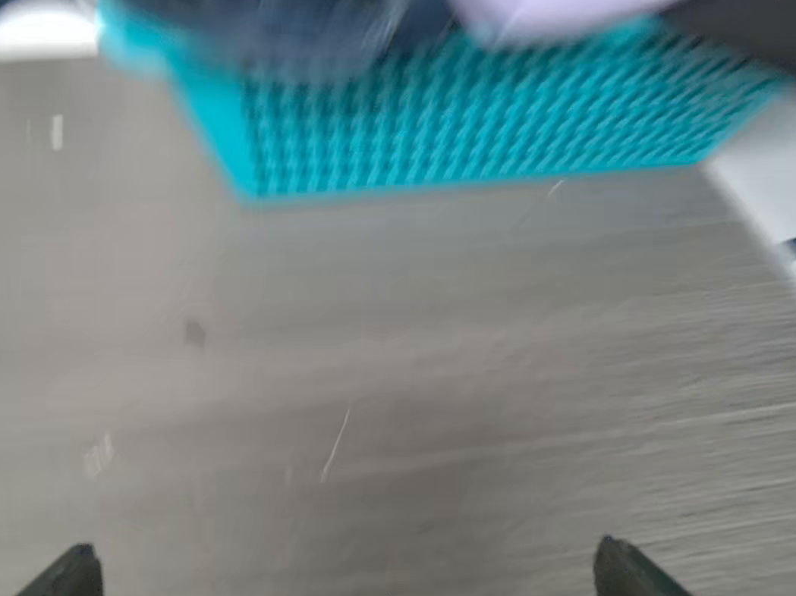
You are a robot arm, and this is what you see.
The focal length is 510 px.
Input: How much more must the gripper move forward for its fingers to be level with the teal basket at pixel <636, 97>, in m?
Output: 0.194
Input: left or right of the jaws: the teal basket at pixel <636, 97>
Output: right
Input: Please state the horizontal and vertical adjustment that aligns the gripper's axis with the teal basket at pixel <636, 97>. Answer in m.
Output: right: 0.131, up: 0.049
